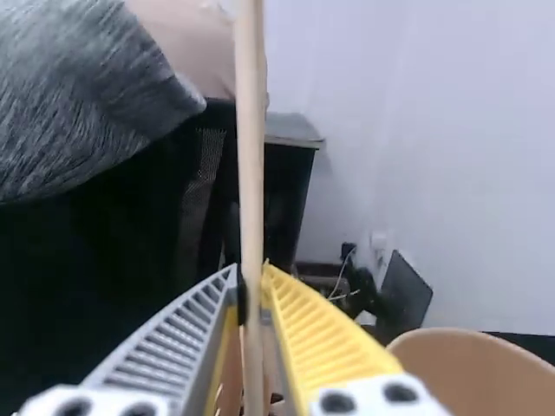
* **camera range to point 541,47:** 31.3 in
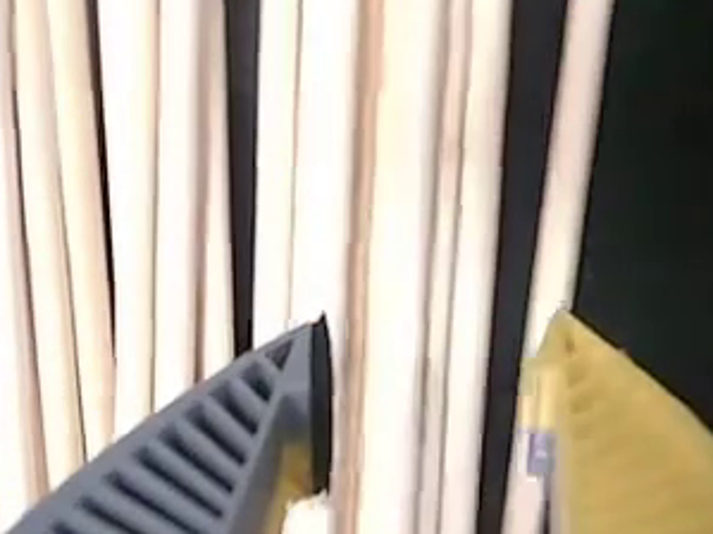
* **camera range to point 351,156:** 5.6 in
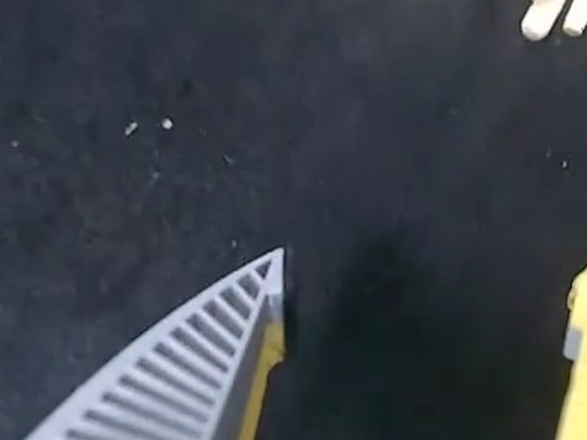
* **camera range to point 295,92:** 5.7 in
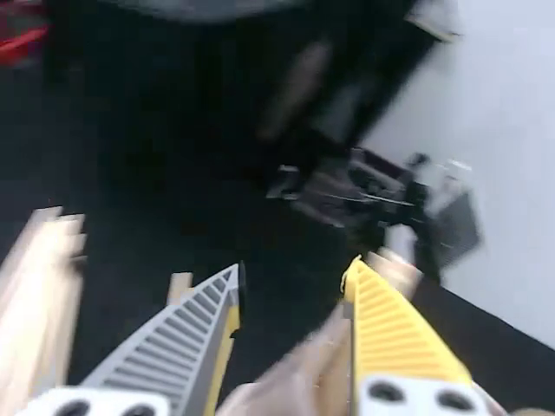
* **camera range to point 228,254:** 14.1 in
